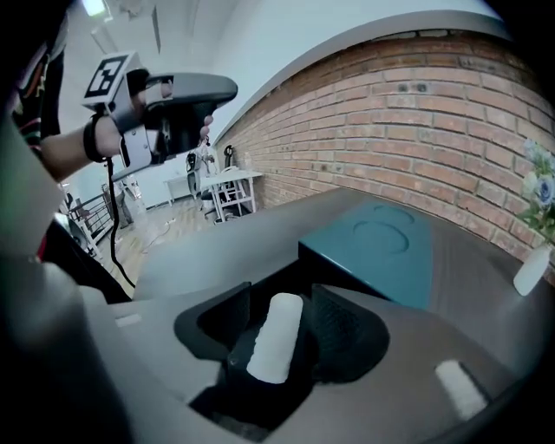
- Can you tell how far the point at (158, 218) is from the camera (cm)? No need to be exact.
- Approx. 232 cm.
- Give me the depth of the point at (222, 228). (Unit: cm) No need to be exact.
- Approx. 36 cm.
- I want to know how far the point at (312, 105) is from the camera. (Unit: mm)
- Approx. 575 mm.
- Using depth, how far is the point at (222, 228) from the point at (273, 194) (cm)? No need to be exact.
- Approx. 95 cm.
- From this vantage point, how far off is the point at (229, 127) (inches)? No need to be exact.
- Approx. 65 in.
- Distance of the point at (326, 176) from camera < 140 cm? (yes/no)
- Yes.
